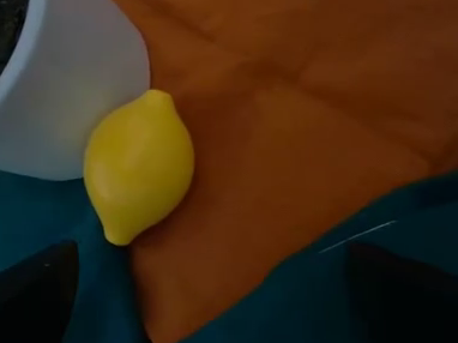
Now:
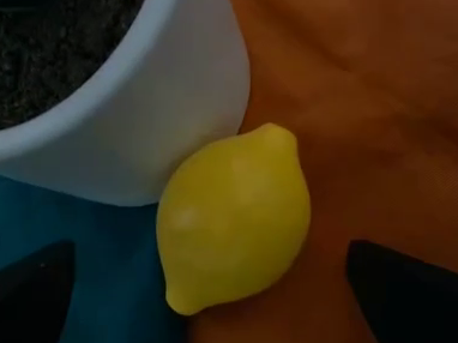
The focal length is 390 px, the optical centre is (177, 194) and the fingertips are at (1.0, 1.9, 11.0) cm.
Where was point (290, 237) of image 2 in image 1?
[179, 168]
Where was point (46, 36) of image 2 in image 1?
out of view
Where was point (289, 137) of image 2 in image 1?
[165, 96]
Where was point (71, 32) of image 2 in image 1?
out of view
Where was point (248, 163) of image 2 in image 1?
[138, 121]
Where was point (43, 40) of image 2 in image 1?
out of view
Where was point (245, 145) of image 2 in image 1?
[134, 108]
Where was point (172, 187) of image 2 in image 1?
[89, 152]
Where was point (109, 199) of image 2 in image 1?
[54, 174]
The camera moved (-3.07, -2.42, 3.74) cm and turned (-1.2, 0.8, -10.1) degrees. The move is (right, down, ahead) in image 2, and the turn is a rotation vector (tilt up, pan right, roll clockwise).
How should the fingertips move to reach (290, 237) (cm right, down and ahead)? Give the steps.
Same point in image 1: (179, 168)
Lens distortion: small
With the camera's turn undone = (179, 168) rotated by (1.2, -0.8, 10.1) degrees = (179, 160)
Shift in x = 179 − 290 = -111 px
Pixels from centre = 179 − 177 = 2 px
Depth = (focal length × move right − pixels from centre × move ahead) / shift = (390 × (-3.07) − 2 × 3.74) / (-111) = (-1197.3 − 7.48) / (-111) = -1204.78 / (-111) = 10.9 cm
Right of the camera = (x − centre x) × depth / focal length = (290 − 177) × 10.9 / 390 = 3.2 cm
Down from the camera = (y − centre y) × depth / focal length = (237 − 194) × 10.9 / 390 = 1.2 cm
Offset = (right, down, depth) − fingertips = (3.2, 1.2, 10.9) − (1.0, 1.9, 11.0) = (2.2, -0.7, -0.1) cm
Between the fingers? maybe
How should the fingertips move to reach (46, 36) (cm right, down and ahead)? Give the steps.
Same point in image 1: out of view, so can't triangulate
Depth ≈ 9.2 cm
Right of the camera = (x − centre x) × depth / focal length = (46 − 177) × 9.2 / 390 = -3.1 cm
Down from the camera = (y − centre y) × depth / focal length = (36 − 194) × 9.2 / 390 = -3.7 cm
Offset = (right, down, depth) − fingertips = (-3.1, -3.7, 9.2) − (1.0, 1.9, 11.0) = (-4.1, -5.6, -1.8) cm
Between the fingers? no
